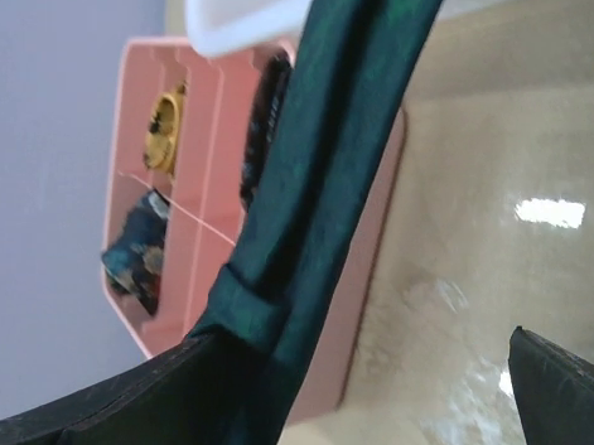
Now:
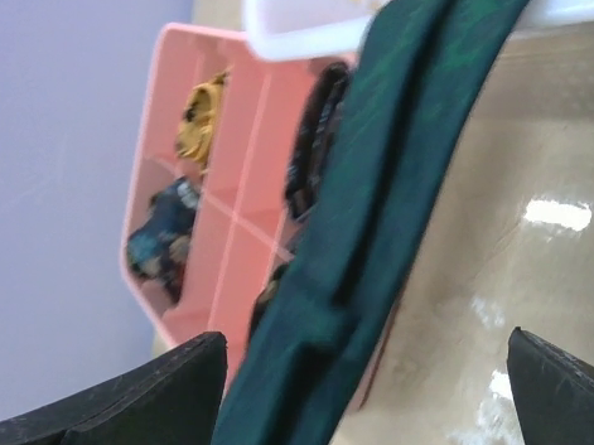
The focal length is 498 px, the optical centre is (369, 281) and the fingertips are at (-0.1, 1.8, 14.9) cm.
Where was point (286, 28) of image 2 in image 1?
[225, 20]
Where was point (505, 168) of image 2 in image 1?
[483, 151]
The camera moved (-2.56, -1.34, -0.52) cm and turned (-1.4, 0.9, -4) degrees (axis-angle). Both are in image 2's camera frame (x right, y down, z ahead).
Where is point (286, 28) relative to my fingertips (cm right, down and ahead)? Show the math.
Match in image 1: (225, 20)
Lens distortion: small
Without the rotation = (225, 20) rotated by (1.4, -0.9, 4) degrees = (234, -7)
Disparity in x = 234 − 286 = -52 px
Pixels from centre = 234 − 369 = -135 px
Depth = (focal length × move right − pixels from centre × move ahead) ÷ disparity = (498 × (-2.56) − (-135) × (-0.52)) ÷ (-52) = (-1274.88 − 70.2) ÷ (-52) = -1345.08 ÷ (-52) = 25.9 cm
Right of the camera = (x − centre x) × depth ÷ focal length = (286 − 369) × 25.9 ÷ 498 = -4.3 cm
Down from the camera = (y − centre y) × depth ÷ focal length = (28 − 281) × 25.9 ÷ 498 = -13.2 cm
Offset = (right, down, depth) − fingertips = (-4.3, -13.2, 25.9) − (-0.1, 1.8, 14.9) = (-4.2, -15.0, 11.0) cm
Is that point where the fingertips would close? no
